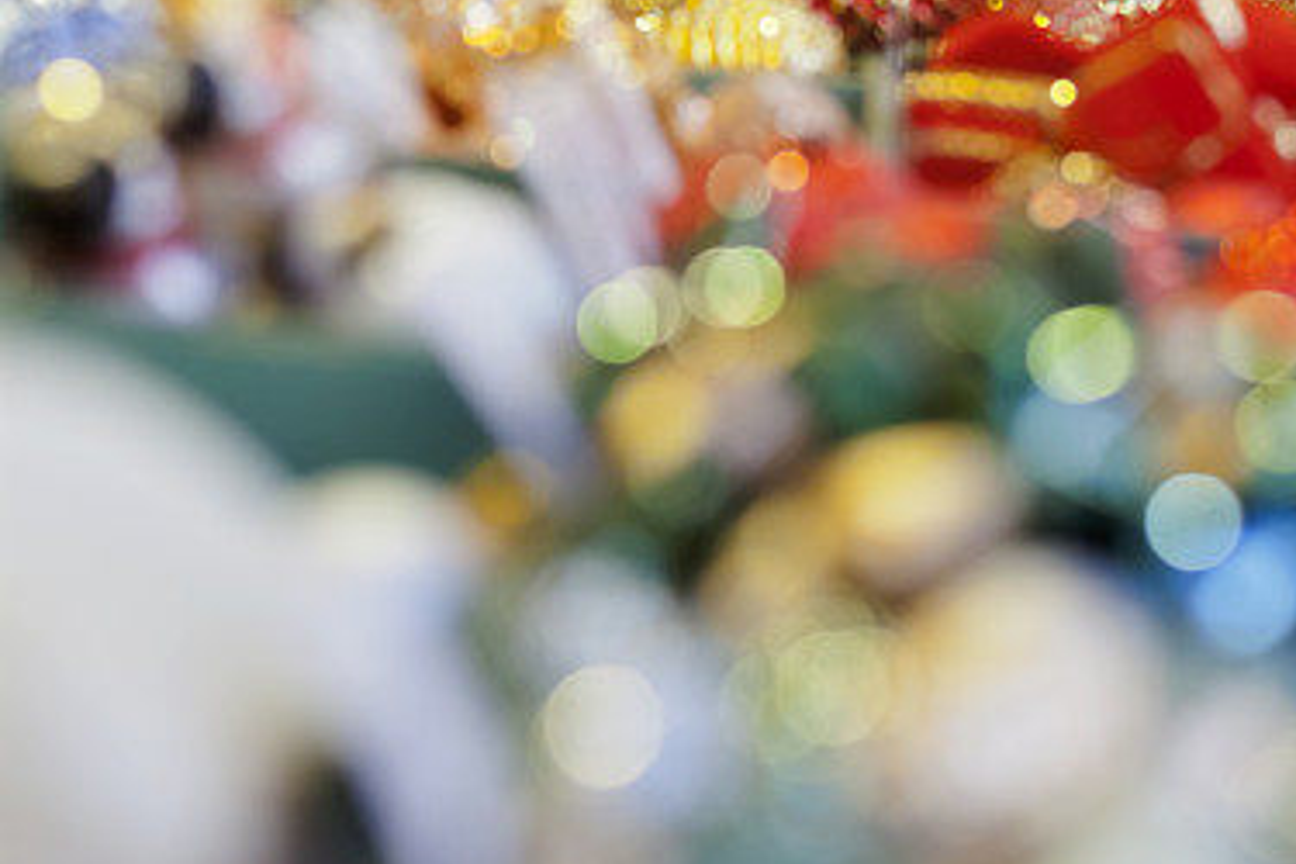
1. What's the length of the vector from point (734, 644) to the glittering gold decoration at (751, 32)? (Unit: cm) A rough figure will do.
27
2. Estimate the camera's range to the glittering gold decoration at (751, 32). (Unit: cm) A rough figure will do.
124
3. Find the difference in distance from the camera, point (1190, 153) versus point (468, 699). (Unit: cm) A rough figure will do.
21
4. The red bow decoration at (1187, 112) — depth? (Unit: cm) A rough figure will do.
120
